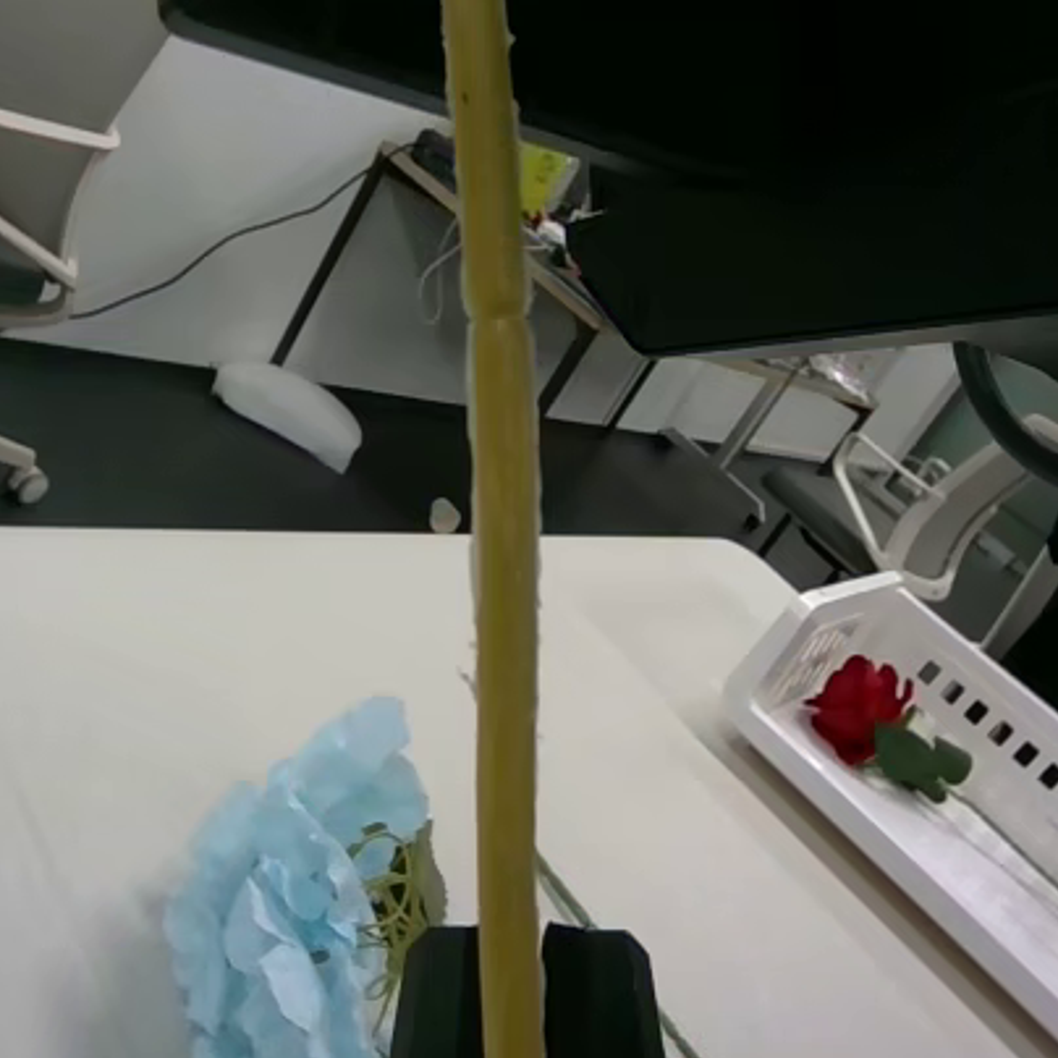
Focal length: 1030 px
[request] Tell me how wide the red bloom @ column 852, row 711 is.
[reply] Around 5.1 centimetres across.
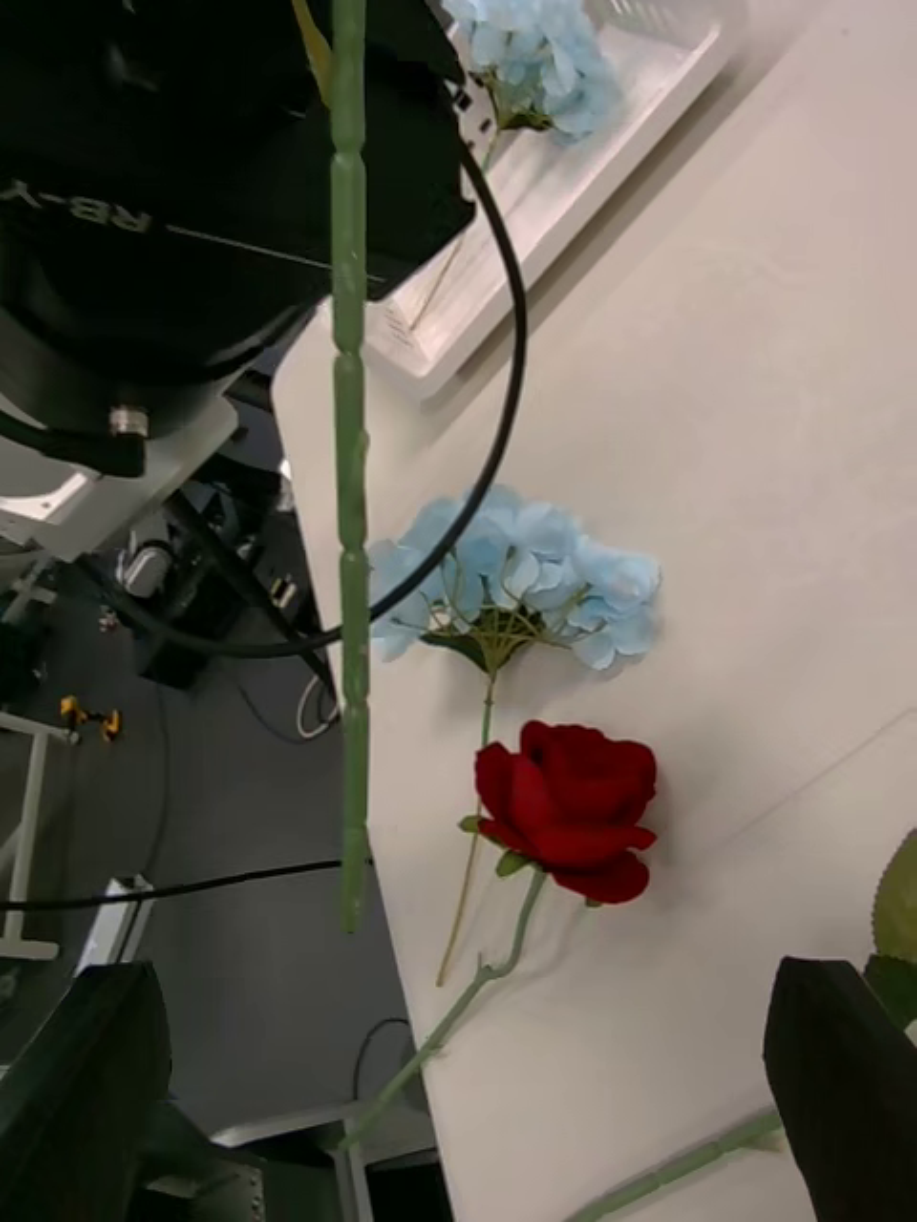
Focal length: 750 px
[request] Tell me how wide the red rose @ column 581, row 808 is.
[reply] Around 7.0 centimetres across.
